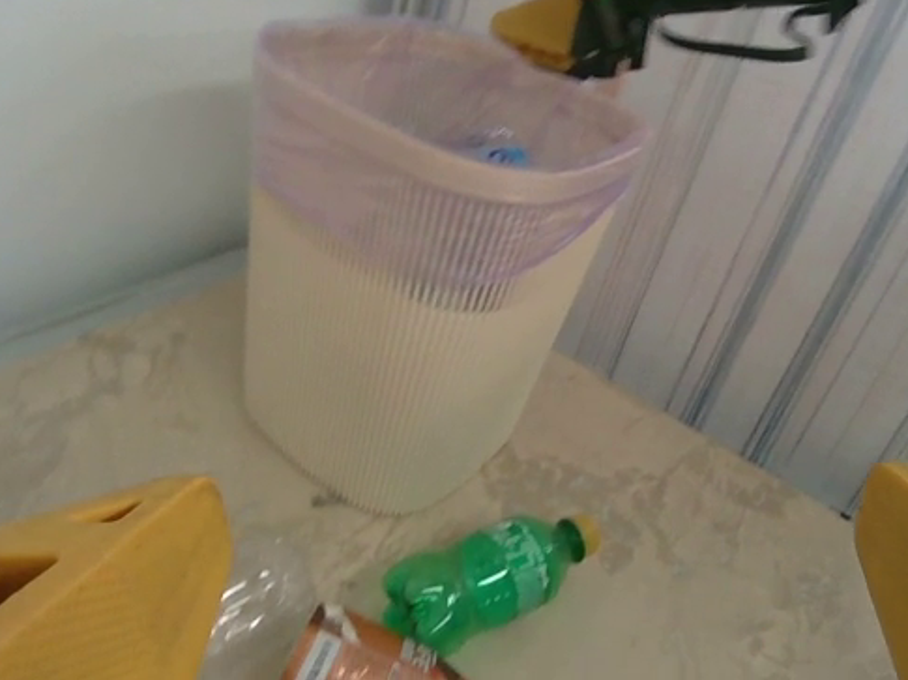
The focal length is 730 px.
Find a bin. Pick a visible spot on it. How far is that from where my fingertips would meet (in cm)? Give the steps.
Where the fingertips would meet: pixel (536, 499), depth ≈ 9.4 cm
Bin: pixel (418, 266), depth ≈ 43.7 cm
Ahead = object depth - fingertip depth = 43.7 - 9.4 = 34.3 cm
Right of the fingertips ≈ -6.7 cm
Down from the fingertips ≈ -1.4 cm
Distance = √(ahead² + right² + down²) = √(34.3² + (-6.7)² + (-1.4)²) = 35.0 cm
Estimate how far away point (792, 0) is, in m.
0.358
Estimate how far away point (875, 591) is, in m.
0.090
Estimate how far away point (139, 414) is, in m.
0.562
